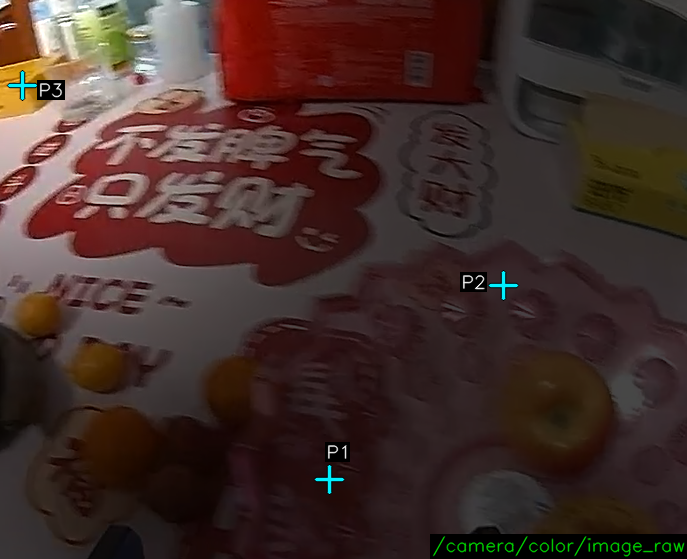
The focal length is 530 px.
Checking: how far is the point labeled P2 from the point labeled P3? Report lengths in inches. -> ~25.7 in
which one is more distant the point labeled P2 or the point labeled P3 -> The point labeled P3
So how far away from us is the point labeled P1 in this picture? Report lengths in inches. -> ~9.2 in
